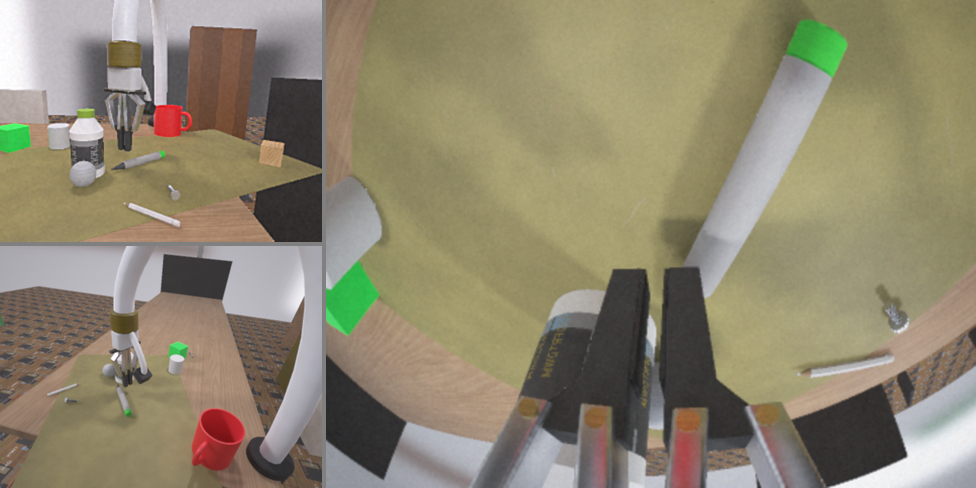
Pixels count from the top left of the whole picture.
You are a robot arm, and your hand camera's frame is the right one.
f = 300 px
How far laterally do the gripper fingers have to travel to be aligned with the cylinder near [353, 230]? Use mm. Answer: Left 181 mm.
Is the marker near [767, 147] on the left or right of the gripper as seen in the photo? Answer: Right.
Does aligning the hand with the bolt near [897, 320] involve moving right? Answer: Yes.
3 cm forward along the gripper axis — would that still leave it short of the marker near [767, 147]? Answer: No.
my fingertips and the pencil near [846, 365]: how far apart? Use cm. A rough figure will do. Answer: 18 cm.
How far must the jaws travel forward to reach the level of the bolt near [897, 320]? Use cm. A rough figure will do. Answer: 2 cm.
